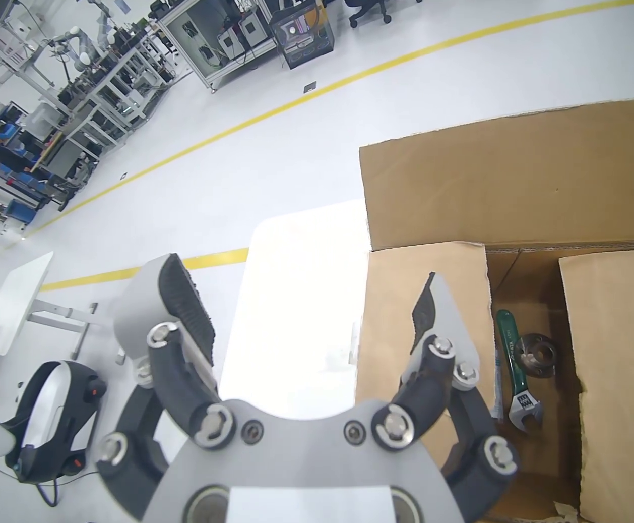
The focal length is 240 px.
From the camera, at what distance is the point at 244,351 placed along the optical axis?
49.8 centimetres

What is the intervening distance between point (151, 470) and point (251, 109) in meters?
2.768

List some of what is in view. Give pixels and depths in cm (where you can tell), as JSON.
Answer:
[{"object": "dark round metal ring", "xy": [533, 350]}, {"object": "green-handled adjustable wrench", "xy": [514, 367], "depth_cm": 31.8}]

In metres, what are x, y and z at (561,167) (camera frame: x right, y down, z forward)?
(0.225, -0.087, 0.212)

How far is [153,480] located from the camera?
5.7 cm

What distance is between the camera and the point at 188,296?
0.100 meters

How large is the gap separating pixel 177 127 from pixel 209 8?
1.345m

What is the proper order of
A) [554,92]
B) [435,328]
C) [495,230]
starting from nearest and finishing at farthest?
[435,328] < [495,230] < [554,92]

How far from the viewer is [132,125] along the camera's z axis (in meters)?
3.810

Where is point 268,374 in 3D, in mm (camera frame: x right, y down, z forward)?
(-93, 218, 456)

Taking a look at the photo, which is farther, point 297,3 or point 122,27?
point 122,27

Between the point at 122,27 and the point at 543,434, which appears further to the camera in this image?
the point at 122,27

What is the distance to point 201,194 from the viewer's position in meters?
2.000

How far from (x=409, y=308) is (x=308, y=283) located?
280 millimetres

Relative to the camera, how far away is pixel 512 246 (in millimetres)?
255

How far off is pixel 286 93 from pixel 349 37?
0.787 m

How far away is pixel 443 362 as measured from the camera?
7.9cm

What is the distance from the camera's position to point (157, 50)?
13.181 ft
